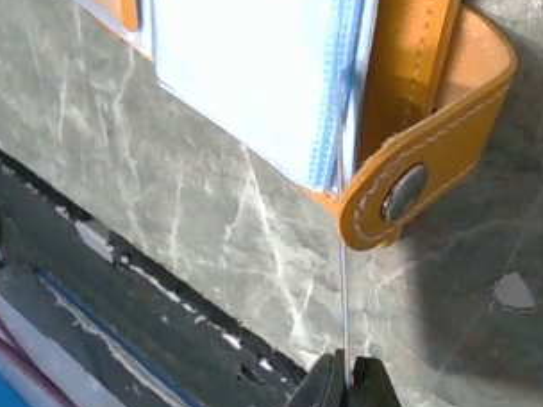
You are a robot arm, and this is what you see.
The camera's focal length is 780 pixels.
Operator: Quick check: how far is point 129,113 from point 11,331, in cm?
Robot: 33.9
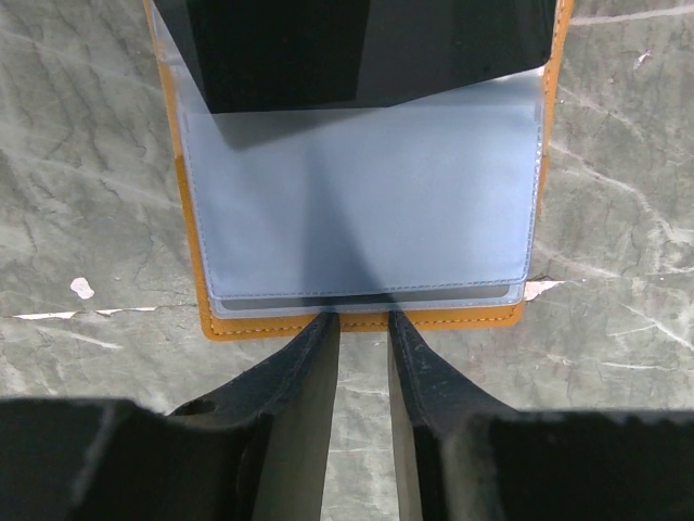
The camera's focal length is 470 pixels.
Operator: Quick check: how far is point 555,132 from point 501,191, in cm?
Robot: 2.7
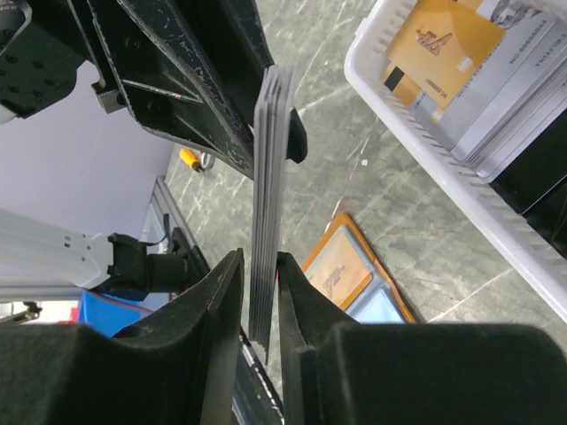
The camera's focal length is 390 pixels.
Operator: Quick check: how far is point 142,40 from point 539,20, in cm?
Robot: 20.9
